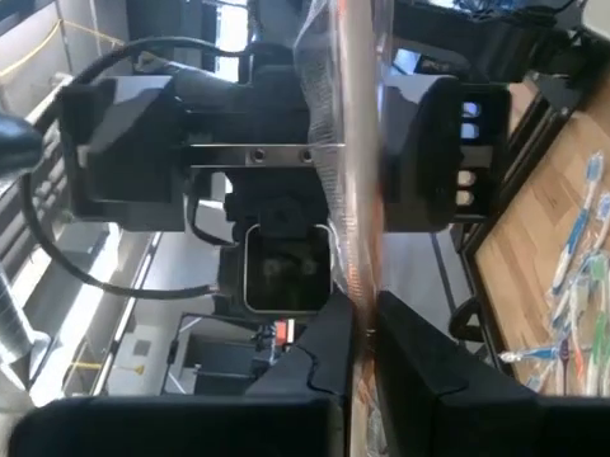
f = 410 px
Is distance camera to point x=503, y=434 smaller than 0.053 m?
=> Yes.
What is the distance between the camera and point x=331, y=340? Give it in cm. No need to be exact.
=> Approximately 7 cm.
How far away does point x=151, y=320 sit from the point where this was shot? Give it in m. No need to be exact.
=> Approximately 4.31 m.
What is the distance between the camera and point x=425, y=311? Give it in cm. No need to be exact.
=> Approximately 289 cm.
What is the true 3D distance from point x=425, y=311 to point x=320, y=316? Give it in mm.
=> Approximately 2984 mm.
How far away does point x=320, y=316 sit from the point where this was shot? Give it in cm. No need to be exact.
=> Approximately 9 cm.
